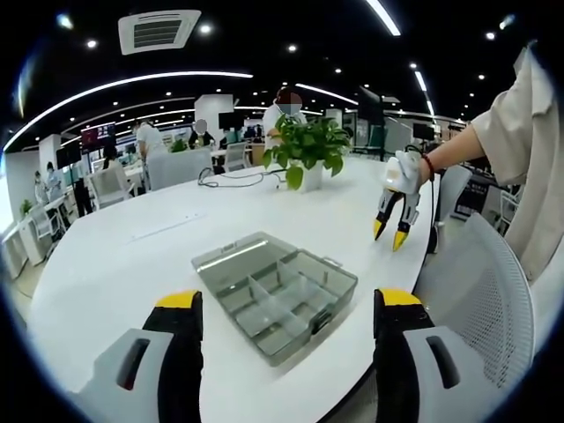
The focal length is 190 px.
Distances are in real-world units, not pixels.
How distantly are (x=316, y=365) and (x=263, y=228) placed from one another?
35.4cm

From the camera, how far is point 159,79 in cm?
289.3

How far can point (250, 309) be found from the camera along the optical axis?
0.239 metres

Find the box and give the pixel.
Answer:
(272, 294)

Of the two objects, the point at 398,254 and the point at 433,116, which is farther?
the point at 433,116

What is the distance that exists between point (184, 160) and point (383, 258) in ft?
3.965

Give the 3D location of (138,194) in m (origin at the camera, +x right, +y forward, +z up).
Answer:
(-1.881, 1.811, 0.210)

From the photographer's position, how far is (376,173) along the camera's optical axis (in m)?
1.112

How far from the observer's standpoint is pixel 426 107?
12.497 ft

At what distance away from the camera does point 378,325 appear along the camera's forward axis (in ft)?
0.243

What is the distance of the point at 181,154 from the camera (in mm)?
1043

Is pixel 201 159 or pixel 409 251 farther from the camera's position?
pixel 201 159

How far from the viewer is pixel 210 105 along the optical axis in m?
4.705

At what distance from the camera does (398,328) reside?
61 mm

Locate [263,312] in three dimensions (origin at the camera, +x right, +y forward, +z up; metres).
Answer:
(-0.034, 0.236, -0.145)

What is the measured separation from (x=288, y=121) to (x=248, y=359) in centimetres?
78.4

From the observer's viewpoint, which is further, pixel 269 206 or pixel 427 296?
pixel 269 206

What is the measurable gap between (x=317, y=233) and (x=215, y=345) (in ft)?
1.092
